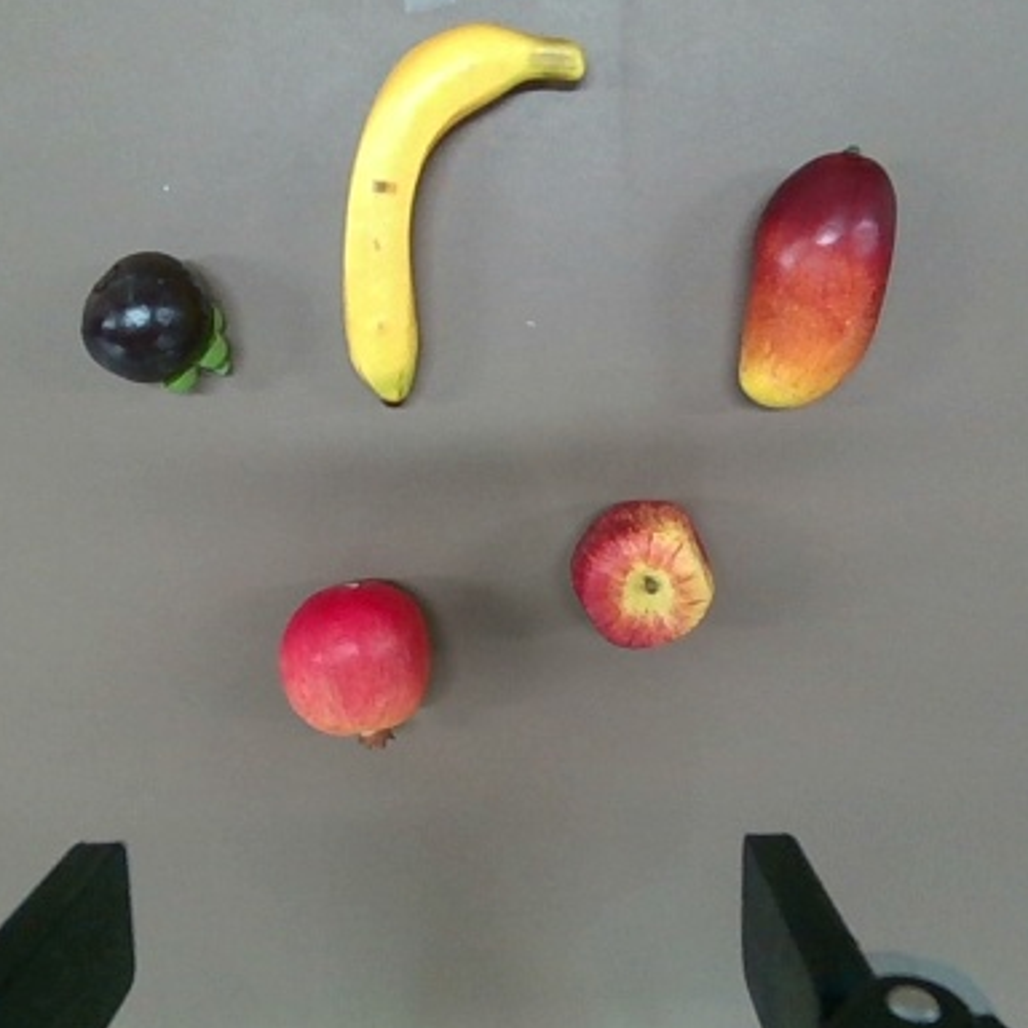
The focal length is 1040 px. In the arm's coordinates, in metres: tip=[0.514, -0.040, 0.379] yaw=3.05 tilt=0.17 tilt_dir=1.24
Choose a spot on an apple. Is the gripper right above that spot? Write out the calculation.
Apple: pixel (643, 574)
Going straight down, the gripper lands at: (519, 401)
Offset right in the picture ≈ 0.061 m
Offset up in the picture ≈ -0.071 m
Picture right, in the arm's axes = (cos(yaw), sin(yaw)) = (cos(3.05), sin(3.05)) = (-0.996, 0.091)
Picture up, in the arm's axes = (-sin(yaw), cos(yaw)) = (-0.091, -0.996)
Move = offset right * picture right + offset up * picture up = 0.061 * (-0.996, 0.091) + (-0.071) * (-0.091, -0.996) = (-0.054, 0.076) m
New position = tip + move = (0.514, -0.040) + (-0.054, 0.076) = (0.460, 0.036) m
Distance to move = sqrt((-0.054)^2 + 0.076^2) = 0.093 m
Lined up (within 0.02 m)? 0.093 >= 0.02, so no
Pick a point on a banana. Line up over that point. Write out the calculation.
Banana: pixel (392, 194)
Going straight down, the gripper lands at: (519, 401)
Offset right in the picture ≈ -0.056 m
Offset up in the picture ≈ 0.105 m
Picture right, in the arm's axes = (cos(yaw), sin(yaw)) = (cos(3.05), sin(3.05)) = (-0.996, 0.091)
Picture up, in the arm's axes = (-sin(yaw), cos(yaw)) = (-0.091, -0.996)
Move = offset right * picture right + offset up * picture up = -0.056 * (-0.996, 0.091) + 0.105 * (-0.091, -0.996) = (0.046, -0.110) m
New position = tip + move = (0.514, -0.040) + (0.046, -0.110) = (0.560, -0.150) m
Distance to move = sqrt(0.046^2 + (-0.110)^2) = 0.119 m
Lined up before the move (within 0.02 m)? 0.119 >= 0.02, so no
